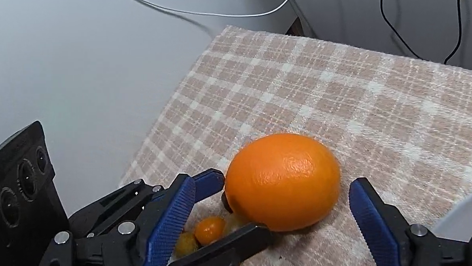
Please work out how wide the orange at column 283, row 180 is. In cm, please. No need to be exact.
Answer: Approx. 7 centimeters.
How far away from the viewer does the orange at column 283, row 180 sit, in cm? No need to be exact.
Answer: Approx. 13 centimeters.
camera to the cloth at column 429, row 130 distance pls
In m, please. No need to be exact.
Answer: Approx. 0.15 meters.
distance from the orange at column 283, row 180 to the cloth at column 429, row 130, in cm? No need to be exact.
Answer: Approx. 11 centimeters.
